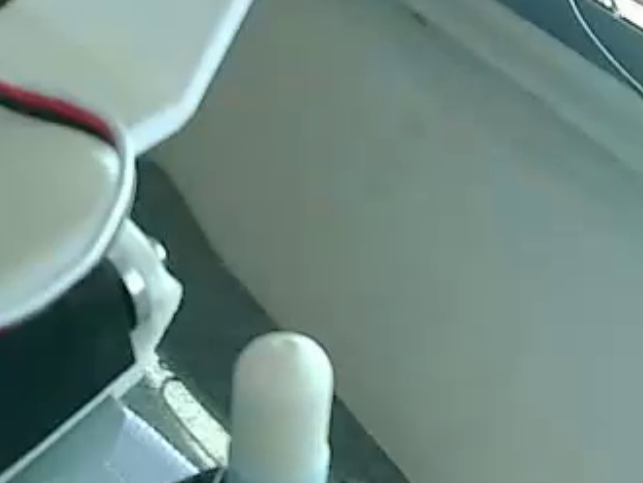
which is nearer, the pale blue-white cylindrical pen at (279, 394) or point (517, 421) the pale blue-white cylindrical pen at (279, 394)
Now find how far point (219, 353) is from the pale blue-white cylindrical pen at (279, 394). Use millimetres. 480 millimetres
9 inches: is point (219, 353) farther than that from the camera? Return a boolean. true
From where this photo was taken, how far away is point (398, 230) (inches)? 22.6 inches
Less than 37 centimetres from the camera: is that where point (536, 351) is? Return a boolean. false
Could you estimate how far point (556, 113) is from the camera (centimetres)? 49.7 centimetres
